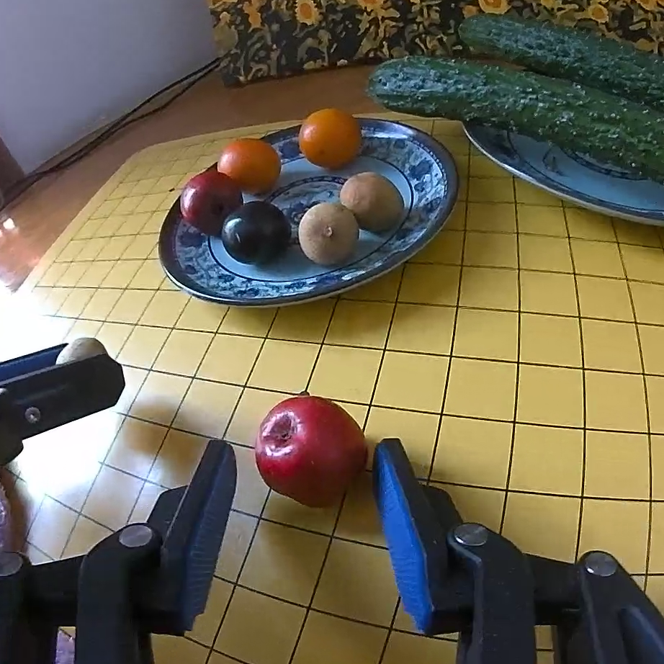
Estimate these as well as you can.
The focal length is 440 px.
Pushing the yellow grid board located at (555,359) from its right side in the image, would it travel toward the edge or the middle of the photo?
The middle.
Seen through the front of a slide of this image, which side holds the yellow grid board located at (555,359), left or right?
Right.
